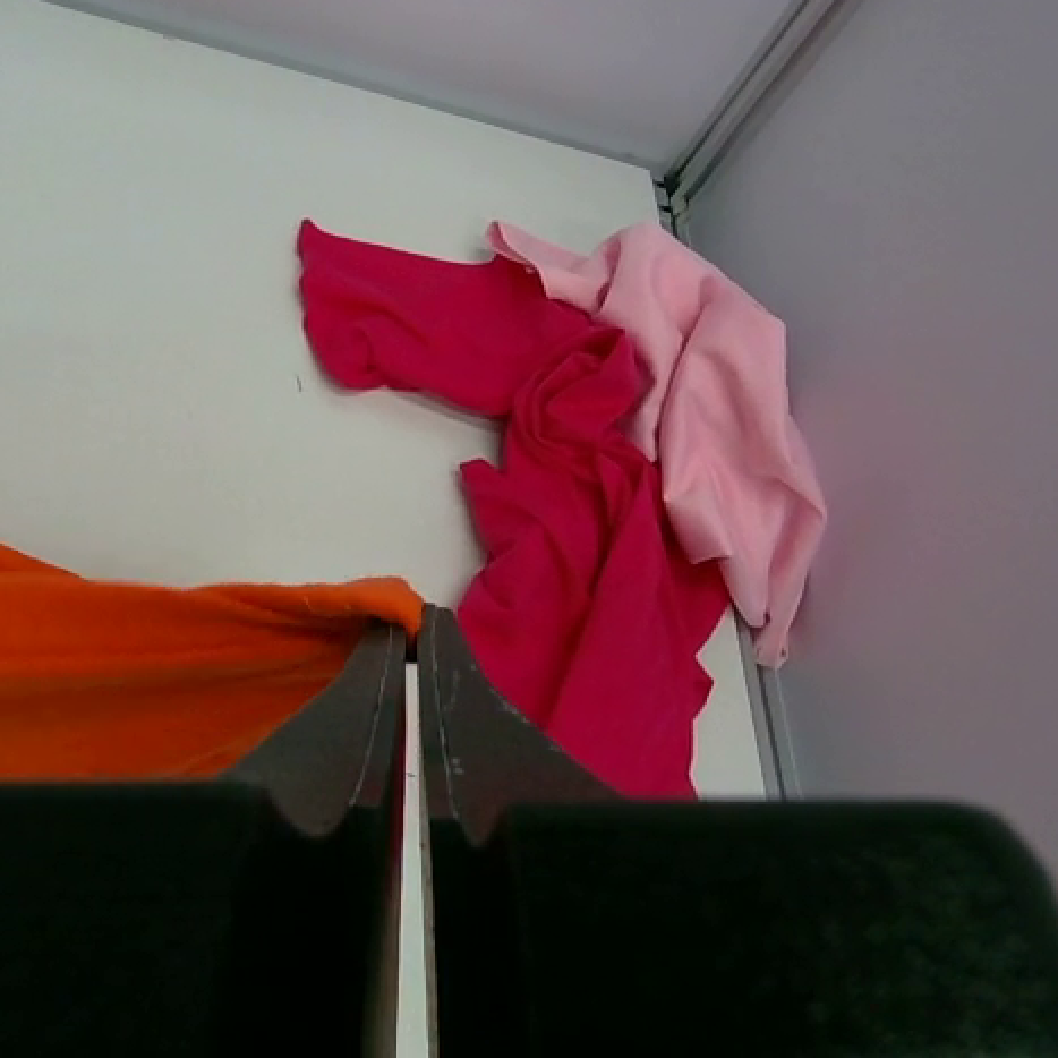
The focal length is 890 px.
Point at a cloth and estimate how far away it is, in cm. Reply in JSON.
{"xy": [741, 490], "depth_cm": 54.5}
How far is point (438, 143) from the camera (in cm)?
68.2
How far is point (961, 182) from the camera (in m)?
0.522
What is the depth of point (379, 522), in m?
0.516
